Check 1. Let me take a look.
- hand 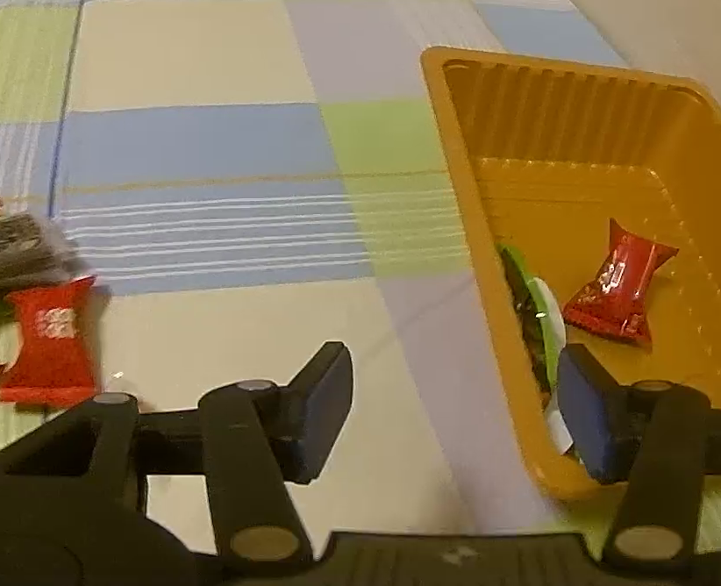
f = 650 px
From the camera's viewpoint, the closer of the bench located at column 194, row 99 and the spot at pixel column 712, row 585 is the spot at pixel column 712, row 585.
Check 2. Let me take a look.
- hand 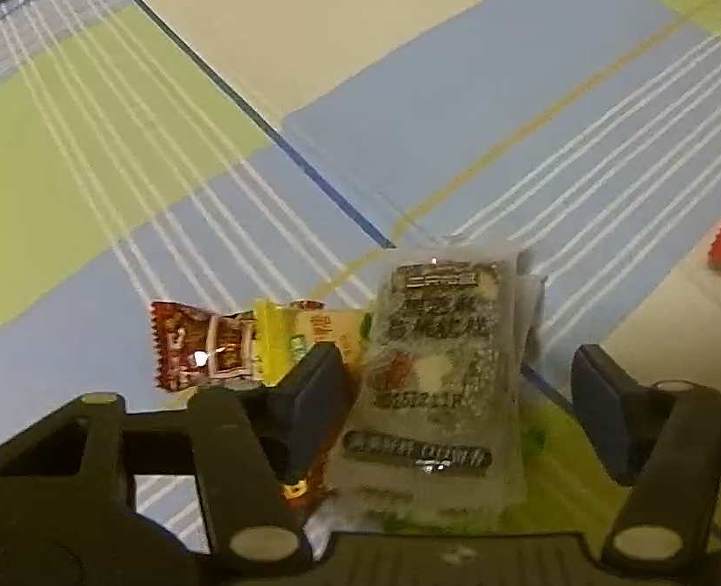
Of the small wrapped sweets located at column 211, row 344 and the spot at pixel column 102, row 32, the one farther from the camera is the spot at pixel column 102, row 32.
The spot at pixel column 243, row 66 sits 28cm from the camera.
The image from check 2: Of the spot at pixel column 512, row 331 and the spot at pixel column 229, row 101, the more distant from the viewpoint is the spot at pixel column 229, row 101.
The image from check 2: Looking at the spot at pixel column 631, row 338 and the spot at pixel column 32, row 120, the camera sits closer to the spot at pixel column 631, row 338.
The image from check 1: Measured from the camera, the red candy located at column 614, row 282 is 33cm away.
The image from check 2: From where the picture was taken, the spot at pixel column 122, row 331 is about 22cm away.
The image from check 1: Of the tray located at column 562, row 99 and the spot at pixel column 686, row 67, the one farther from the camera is the spot at pixel column 686, row 67.
